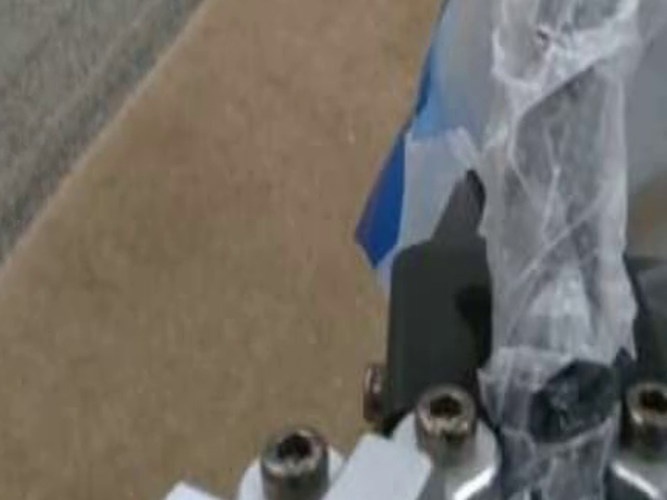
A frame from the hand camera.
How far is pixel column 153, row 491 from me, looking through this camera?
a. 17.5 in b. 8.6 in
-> a
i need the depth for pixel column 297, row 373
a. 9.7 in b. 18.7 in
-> b
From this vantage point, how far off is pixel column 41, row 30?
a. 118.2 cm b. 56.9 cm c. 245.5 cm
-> b
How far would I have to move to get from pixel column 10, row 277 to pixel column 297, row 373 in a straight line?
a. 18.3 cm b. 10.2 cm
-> a
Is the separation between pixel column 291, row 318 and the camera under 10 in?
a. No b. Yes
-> a
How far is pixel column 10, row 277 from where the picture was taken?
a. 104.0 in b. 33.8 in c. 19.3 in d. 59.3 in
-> c
